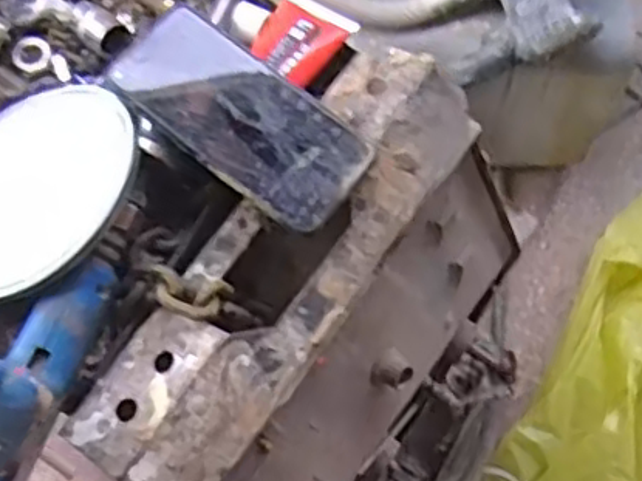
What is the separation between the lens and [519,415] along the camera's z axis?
1369 millimetres

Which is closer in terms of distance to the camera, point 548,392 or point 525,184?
point 548,392

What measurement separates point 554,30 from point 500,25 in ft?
0.26

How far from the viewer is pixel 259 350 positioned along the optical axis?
0.52 meters

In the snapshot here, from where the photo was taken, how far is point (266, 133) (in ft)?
1.78

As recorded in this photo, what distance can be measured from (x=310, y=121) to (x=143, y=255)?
132 mm

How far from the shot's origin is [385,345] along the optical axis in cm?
67.8

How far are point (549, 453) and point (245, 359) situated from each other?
0.91 m

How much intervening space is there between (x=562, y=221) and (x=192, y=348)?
1104mm

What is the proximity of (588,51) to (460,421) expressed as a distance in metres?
0.54

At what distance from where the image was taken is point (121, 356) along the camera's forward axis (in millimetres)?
526

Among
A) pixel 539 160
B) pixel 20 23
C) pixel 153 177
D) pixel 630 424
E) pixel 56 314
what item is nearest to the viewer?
pixel 56 314

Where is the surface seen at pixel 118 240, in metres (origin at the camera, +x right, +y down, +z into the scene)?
(-0.120, 0.000, 0.533)

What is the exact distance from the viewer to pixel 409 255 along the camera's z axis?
0.65 m

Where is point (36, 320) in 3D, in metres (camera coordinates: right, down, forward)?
(-0.160, 0.045, 0.506)

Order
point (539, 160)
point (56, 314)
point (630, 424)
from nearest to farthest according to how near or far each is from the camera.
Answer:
point (56, 314)
point (630, 424)
point (539, 160)

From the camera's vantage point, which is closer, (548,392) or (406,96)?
(406,96)

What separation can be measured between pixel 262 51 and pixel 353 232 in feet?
0.46

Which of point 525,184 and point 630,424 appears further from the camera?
point 525,184

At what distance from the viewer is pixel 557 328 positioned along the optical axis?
4.765ft

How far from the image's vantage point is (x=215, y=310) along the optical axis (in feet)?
1.74

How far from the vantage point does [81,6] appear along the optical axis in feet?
2.07

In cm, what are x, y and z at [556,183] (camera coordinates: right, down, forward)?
(39.6, -9.7, 152.0)
